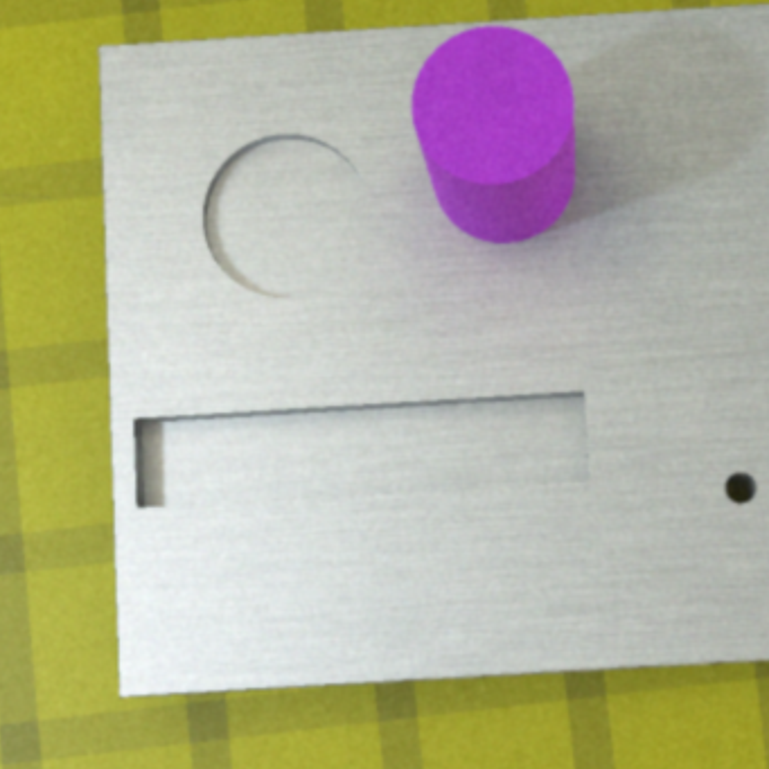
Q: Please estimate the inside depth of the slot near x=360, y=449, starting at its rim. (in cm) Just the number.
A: 1
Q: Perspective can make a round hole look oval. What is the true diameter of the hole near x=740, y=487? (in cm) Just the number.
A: 1
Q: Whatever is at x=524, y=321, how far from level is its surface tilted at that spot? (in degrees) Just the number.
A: 0
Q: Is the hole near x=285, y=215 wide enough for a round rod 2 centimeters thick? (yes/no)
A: yes
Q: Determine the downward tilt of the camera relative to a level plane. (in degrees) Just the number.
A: 78
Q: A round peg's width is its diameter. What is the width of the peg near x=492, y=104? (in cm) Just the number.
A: 4
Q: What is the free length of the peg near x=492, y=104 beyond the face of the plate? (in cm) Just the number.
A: 6
